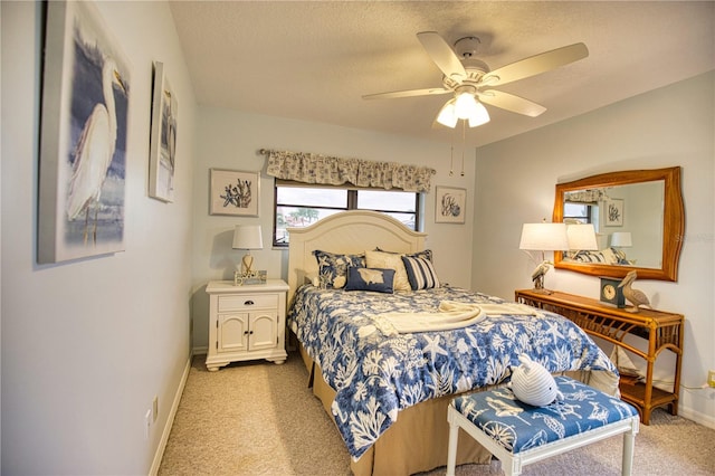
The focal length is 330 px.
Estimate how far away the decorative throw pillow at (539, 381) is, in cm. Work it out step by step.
Edges: (520, 357), (561, 398)
Real span ~ 27.1 cm
Span in pixels = sqrt((561 - 520)**2 + (398 - 357)**2) = 58 px
Distance from the camera = focal length * real span / span in pixels = 330 * 27.1 / 58 = 154.2 cm
